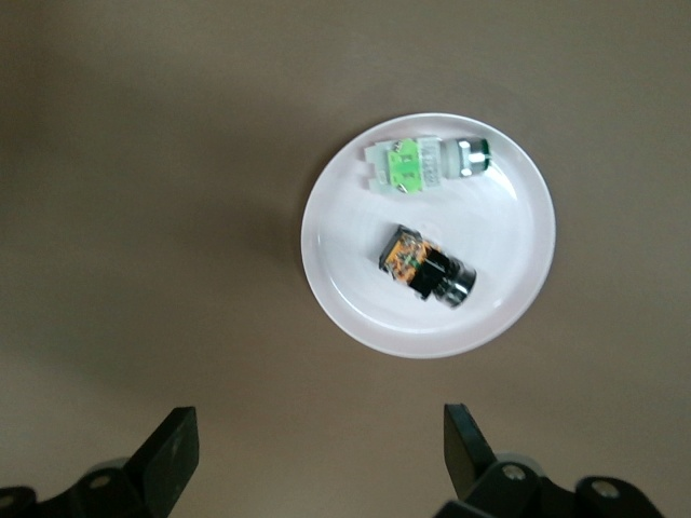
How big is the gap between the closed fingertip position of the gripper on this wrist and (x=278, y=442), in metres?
0.249

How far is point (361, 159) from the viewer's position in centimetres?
29.6

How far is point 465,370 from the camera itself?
1.161 feet

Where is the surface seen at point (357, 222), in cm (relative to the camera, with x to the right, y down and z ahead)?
(0.7, -2.8, 31.5)

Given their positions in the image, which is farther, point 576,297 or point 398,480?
point 398,480

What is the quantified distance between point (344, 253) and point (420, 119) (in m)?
0.111

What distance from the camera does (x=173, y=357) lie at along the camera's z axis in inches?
14.10

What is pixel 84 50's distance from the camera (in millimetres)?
289

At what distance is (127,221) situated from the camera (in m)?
0.324

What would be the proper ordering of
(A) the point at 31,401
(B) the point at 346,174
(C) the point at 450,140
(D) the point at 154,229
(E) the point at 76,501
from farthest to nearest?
1. (A) the point at 31,401
2. (D) the point at 154,229
3. (B) the point at 346,174
4. (C) the point at 450,140
5. (E) the point at 76,501

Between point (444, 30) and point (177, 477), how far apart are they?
11.53 inches

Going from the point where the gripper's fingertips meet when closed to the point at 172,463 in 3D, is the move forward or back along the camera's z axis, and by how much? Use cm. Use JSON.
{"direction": "back", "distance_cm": 3.6}

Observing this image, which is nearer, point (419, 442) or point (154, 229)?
point (154, 229)

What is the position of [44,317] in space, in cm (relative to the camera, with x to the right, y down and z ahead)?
(-25.7, 4.8, 35.1)

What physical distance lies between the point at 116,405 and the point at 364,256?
26.5 centimetres

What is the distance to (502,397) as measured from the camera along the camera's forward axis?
1.183ft

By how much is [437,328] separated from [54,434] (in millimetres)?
366

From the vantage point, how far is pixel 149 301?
34.3cm

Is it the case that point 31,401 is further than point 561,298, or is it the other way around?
point 31,401

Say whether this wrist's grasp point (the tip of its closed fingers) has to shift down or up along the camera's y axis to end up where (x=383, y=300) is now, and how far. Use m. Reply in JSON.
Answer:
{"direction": "up", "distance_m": 0.028}

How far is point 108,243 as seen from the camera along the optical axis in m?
0.330

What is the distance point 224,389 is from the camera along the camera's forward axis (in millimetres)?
366

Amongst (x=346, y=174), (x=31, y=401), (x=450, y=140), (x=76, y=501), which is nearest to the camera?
(x=76, y=501)

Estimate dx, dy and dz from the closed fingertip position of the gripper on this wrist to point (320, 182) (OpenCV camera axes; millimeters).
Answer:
(-9, -115, 133)

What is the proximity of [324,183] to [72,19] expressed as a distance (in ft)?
0.670

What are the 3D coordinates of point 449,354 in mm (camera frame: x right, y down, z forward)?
(81, 75, 334)

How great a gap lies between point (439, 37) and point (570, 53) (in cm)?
8.9
